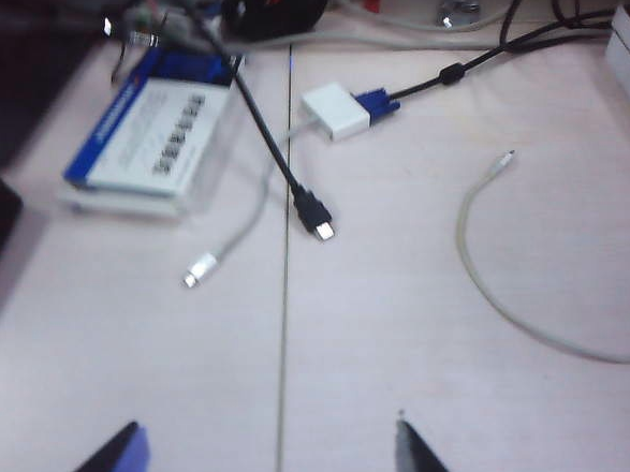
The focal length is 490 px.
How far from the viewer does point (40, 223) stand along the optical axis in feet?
1.21

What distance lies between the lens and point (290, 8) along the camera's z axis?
503mm

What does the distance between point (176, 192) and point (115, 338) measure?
111 millimetres

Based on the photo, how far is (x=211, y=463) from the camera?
26.6 cm

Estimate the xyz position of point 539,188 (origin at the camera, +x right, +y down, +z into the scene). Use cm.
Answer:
(18.1, -3.9, 39.4)

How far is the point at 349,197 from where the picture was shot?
15.21 inches

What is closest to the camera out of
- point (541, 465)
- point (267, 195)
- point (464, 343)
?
point (541, 465)

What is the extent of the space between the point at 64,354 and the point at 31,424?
4.3cm

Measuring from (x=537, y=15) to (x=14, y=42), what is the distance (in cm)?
54.8

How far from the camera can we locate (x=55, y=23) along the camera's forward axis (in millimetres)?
517

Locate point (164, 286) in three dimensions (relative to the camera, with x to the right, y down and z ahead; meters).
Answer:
(-0.103, 0.035, 0.335)

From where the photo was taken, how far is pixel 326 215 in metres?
0.36

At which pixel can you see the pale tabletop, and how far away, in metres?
(394,334), 0.315 metres

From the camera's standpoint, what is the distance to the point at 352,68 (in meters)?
0.49

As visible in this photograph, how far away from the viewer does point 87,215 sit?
373 millimetres

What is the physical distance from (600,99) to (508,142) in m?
0.12

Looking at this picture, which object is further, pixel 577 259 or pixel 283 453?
pixel 577 259

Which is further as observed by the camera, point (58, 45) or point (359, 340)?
point (58, 45)
